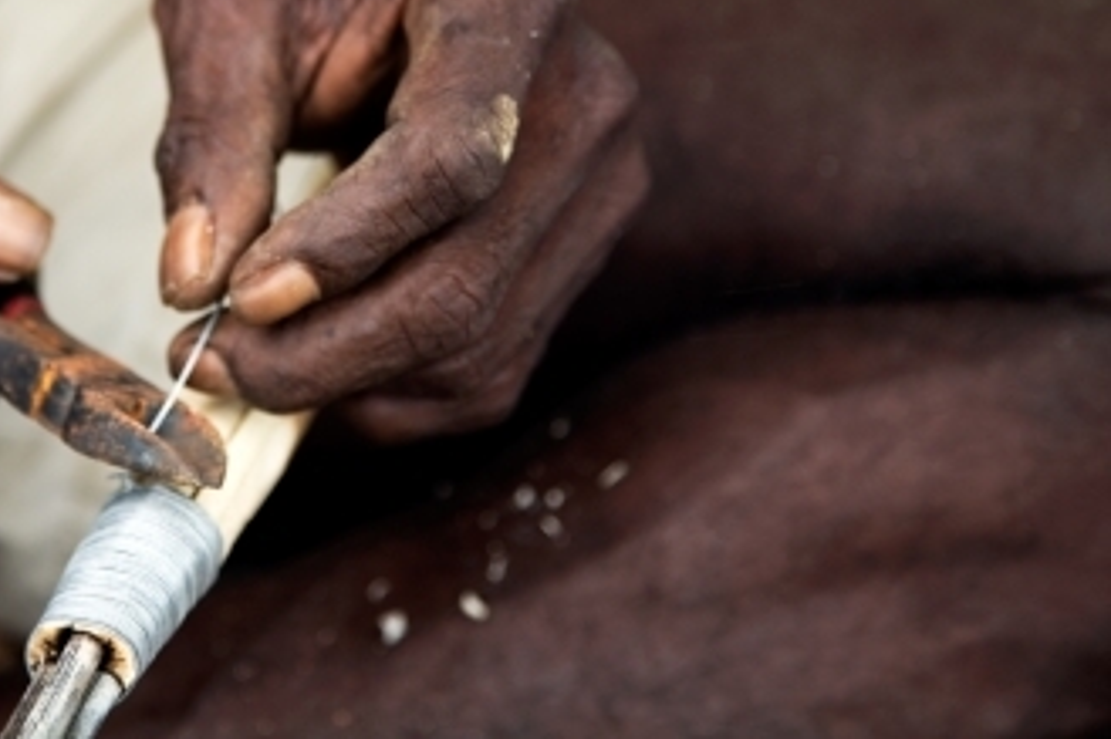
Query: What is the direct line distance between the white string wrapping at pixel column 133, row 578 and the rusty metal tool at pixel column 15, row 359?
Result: 6.1 cm
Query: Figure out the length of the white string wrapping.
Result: 4.2 cm
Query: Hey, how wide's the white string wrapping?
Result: 2.3 cm
